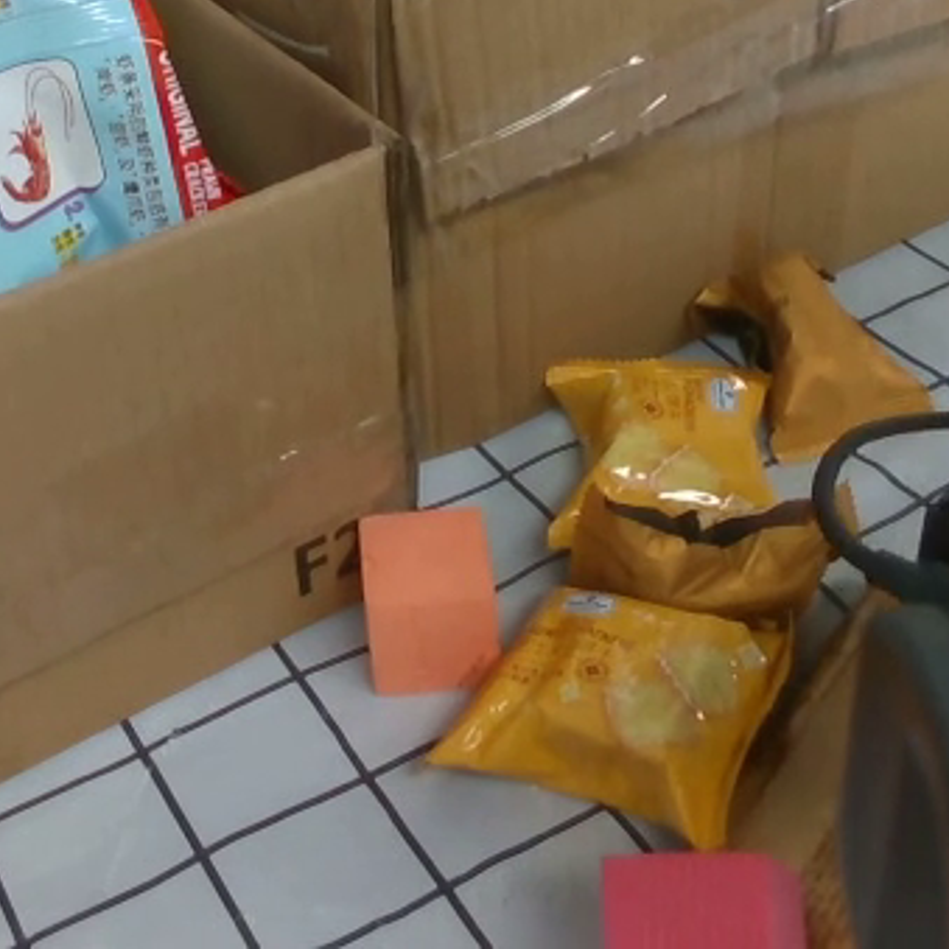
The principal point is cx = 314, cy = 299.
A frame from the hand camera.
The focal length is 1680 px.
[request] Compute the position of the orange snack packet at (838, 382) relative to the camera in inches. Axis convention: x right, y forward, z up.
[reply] (6.6, 21.3, -1.0)
